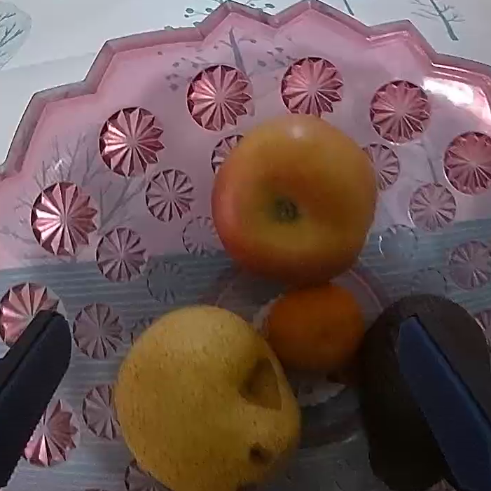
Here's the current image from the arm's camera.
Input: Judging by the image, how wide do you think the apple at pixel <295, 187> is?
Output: 5.9cm.
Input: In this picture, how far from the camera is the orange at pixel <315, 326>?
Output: 15.6cm.
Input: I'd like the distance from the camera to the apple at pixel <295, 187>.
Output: 14.5cm.
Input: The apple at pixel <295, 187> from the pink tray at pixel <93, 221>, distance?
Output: 8.5cm.
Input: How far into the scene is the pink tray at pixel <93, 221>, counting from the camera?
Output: 17.3cm.
